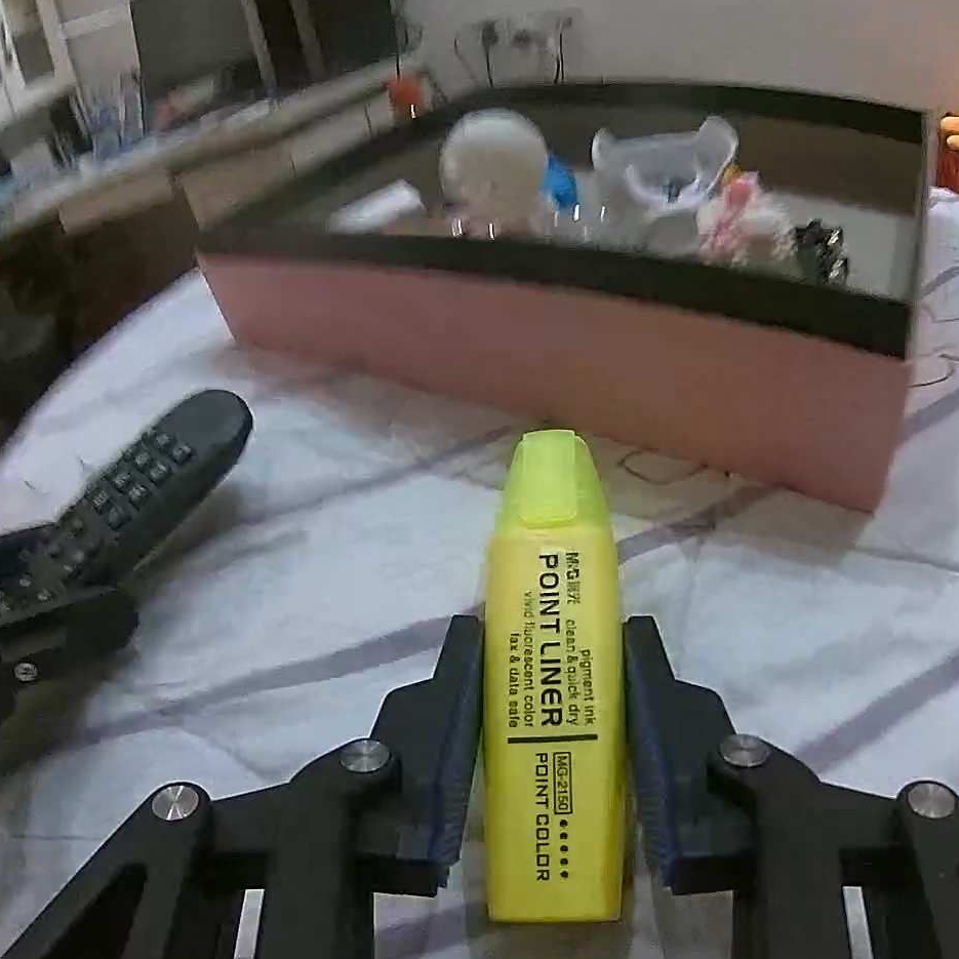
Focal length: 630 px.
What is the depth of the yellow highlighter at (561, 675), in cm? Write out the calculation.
True size ≈ 2.1 cm
Endpoints: (483, 675), (624, 675)
Apparent size = 624 − 483 = 141 px
Distance = focal length × true size / apparent size = 630 × 2.1 / 141 = 9.4 cm
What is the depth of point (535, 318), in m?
0.166
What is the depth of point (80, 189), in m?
1.084
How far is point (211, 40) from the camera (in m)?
1.117
